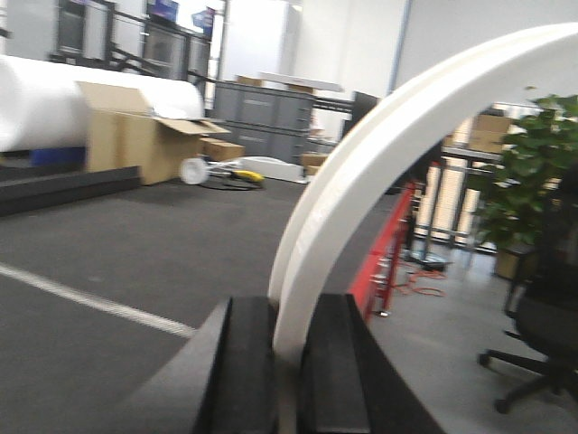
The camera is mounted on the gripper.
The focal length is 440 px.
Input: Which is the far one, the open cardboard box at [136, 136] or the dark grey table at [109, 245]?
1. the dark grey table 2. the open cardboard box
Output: 2
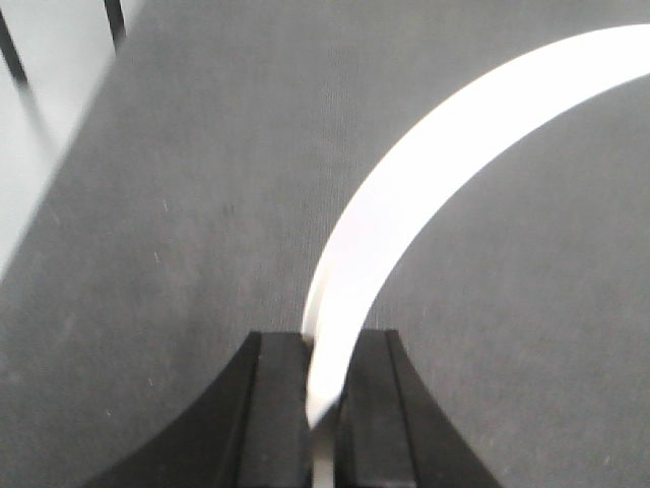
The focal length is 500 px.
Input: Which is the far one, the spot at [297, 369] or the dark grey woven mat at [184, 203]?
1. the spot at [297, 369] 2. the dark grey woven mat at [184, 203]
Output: 2
